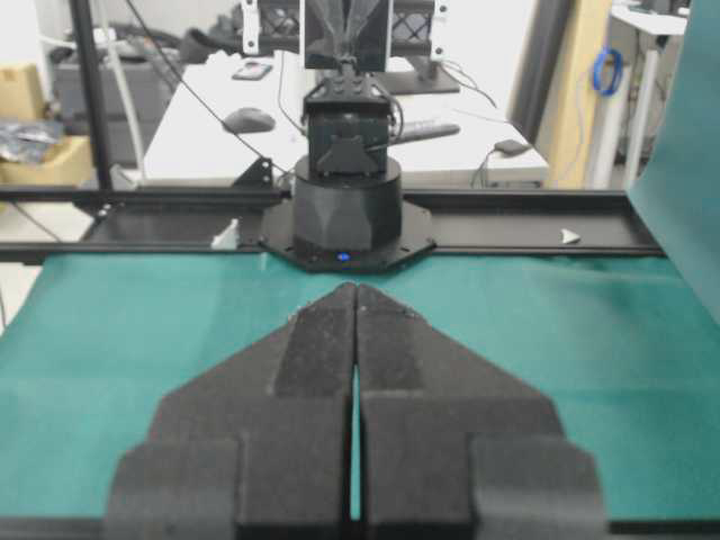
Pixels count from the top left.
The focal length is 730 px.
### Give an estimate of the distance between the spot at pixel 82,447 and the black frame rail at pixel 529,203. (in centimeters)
63cm

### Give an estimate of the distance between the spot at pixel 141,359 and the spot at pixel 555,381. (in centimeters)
36cm

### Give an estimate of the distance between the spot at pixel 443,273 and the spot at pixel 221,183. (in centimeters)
41cm

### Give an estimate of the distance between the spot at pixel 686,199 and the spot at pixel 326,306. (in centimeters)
71cm

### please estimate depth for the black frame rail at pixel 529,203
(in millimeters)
945mm

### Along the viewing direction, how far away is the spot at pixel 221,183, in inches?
41in

